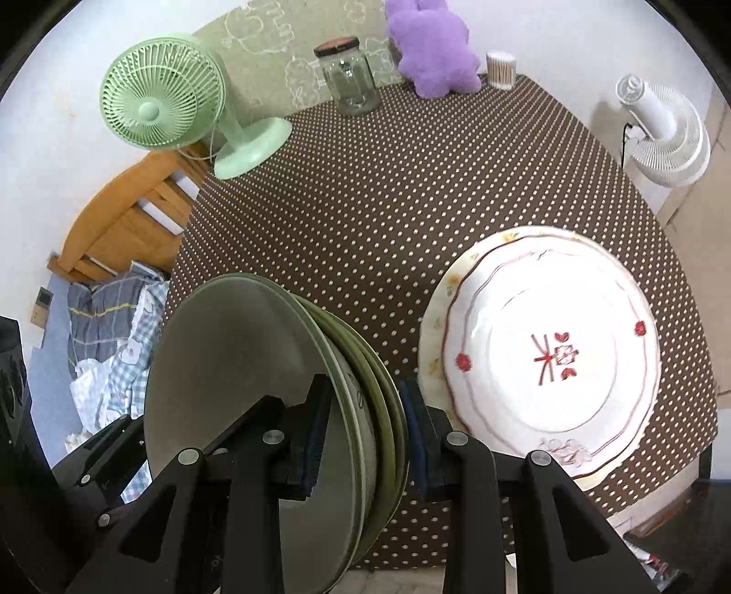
The wooden chair at 128,229 — depth in cm? Digits only.
Answer: 61.0
Looking at this photo, what's the depth of point 438,386 in cm? Digits only.
Answer: 17.4
Estimate the distance between the camera and point 144,175. Report lengths in cm. Digits only.
Answer: 46.9
